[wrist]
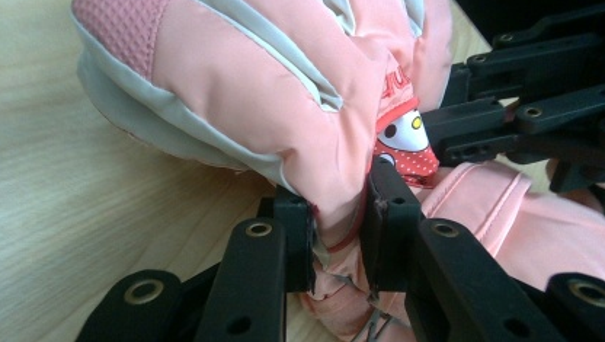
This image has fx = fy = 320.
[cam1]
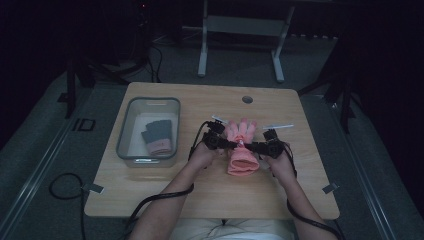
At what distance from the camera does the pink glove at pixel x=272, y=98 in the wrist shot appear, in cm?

That's 7.1 centimetres.

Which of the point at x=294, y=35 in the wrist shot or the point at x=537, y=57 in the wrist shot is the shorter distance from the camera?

The nearer one is the point at x=294, y=35 in the wrist shot.

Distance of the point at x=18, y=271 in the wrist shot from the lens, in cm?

The depth is 9.9 centimetres.

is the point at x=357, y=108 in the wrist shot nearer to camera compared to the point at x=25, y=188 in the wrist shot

Yes

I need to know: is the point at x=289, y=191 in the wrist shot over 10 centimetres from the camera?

No

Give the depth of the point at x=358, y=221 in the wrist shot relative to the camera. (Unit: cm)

The point at x=358, y=221 in the wrist shot sits about 9.1 centimetres away.

